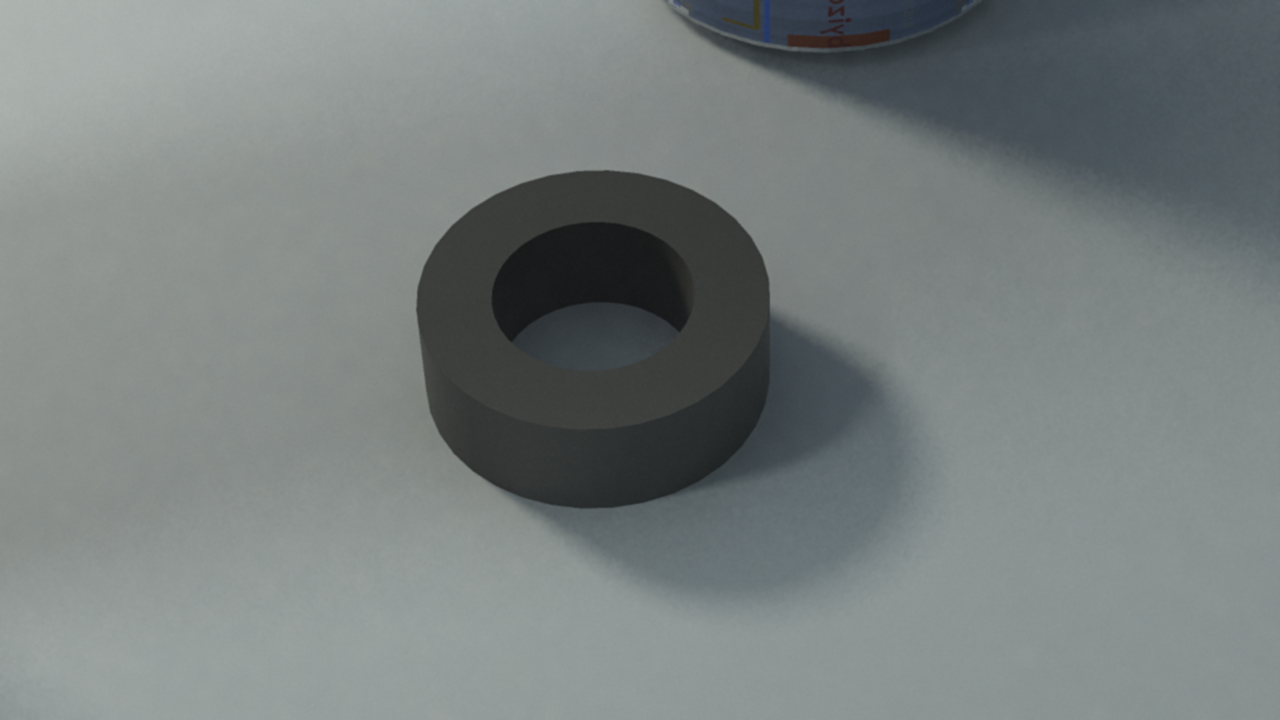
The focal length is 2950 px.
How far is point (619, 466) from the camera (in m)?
0.452
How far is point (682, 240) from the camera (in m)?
0.471
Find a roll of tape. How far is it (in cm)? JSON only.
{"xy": [597, 414], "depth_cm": 44.7}
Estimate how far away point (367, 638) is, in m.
0.444
